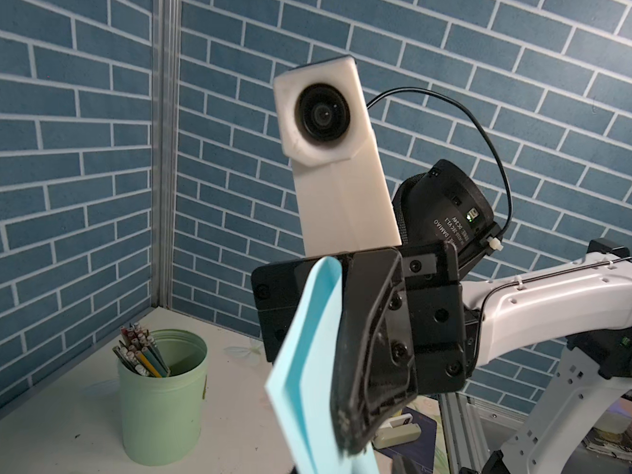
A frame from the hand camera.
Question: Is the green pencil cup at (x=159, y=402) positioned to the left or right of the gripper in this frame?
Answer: Left

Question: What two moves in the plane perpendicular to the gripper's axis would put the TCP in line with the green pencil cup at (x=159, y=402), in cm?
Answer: Left 25.1 cm, down 22.9 cm

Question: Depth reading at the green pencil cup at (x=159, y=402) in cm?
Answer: 41.4 cm

